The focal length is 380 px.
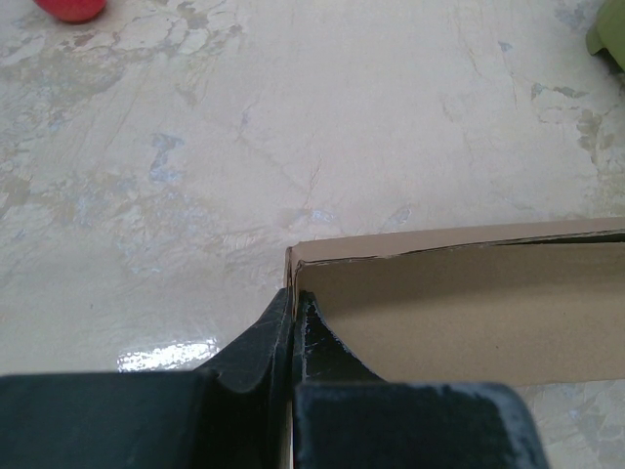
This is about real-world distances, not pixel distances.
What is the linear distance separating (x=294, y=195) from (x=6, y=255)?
26.0cm

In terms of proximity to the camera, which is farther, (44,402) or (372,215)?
(372,215)

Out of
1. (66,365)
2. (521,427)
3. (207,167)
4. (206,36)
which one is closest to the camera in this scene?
(521,427)

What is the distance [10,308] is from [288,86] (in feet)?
1.097

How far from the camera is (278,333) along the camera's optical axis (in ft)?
0.326

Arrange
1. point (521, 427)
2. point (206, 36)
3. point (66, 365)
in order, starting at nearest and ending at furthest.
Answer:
point (521, 427), point (66, 365), point (206, 36)

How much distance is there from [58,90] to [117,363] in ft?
0.956

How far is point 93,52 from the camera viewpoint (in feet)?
1.356

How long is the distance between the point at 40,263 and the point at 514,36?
1.896 feet

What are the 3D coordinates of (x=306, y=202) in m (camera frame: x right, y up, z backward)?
(-0.012, 0.034, -0.370)

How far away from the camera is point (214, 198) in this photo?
364mm

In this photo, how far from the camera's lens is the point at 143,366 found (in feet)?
1.010

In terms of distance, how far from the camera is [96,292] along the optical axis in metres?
0.325

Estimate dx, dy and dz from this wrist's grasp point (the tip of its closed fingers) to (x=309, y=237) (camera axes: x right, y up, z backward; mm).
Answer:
(-1, 24, -209)

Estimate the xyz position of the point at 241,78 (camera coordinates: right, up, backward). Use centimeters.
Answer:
(-8.4, 17.4, -41.6)

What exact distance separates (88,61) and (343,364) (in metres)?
0.470

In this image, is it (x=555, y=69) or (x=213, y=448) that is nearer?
(x=213, y=448)

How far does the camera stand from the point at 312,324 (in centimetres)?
10.7

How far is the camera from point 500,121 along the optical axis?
423 mm

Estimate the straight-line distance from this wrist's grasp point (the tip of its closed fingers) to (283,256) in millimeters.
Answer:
203

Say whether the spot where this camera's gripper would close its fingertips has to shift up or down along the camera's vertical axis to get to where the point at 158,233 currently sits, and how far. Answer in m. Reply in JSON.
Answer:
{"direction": "up", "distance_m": 0.029}

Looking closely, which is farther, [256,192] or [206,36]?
[206,36]

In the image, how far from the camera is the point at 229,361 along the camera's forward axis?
82 mm

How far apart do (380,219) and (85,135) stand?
305mm

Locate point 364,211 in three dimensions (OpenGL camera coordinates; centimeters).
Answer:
(4.5, 2.5, -37.2)

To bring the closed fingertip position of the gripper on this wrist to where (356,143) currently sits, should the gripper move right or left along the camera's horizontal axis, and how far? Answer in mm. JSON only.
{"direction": "right", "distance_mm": 48}

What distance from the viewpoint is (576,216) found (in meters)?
0.387
